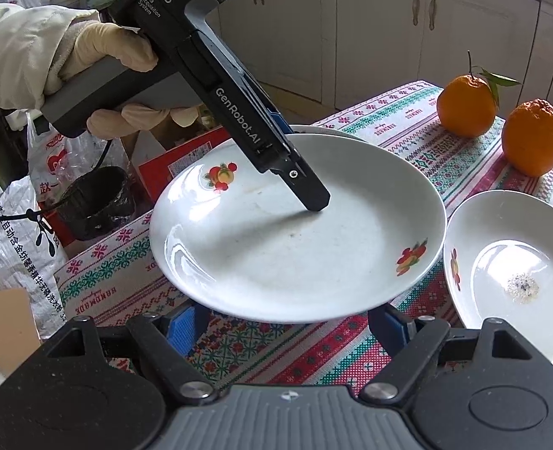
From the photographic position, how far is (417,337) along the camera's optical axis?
0.256 ft

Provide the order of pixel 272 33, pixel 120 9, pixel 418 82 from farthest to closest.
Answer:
pixel 272 33 > pixel 418 82 > pixel 120 9

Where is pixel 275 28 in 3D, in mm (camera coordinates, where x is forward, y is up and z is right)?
(1286, 936, -16)

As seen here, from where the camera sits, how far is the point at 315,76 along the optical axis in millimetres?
1300

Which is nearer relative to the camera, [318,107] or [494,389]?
[494,389]

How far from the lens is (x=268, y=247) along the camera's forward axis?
17.3cm

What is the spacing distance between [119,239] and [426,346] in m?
0.261

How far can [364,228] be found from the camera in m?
0.178

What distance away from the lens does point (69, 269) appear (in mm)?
237

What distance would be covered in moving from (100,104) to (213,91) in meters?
0.103

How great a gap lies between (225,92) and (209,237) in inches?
3.10

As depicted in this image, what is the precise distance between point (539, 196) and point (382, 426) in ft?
1.183

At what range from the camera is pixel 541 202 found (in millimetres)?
210

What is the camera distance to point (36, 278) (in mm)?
609

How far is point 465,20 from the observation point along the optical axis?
0.675 meters

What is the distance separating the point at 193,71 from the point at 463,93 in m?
0.315

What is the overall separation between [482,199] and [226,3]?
1.734 metres

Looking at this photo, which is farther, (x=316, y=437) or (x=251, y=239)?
(x=251, y=239)

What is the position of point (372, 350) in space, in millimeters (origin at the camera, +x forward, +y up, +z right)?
(180, -79, 60)

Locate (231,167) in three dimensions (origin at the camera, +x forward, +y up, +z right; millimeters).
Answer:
(204, 38, -30)

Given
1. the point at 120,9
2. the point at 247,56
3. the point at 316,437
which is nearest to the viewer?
the point at 316,437

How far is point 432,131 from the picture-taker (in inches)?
13.76

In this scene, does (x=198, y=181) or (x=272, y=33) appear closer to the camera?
(x=198, y=181)
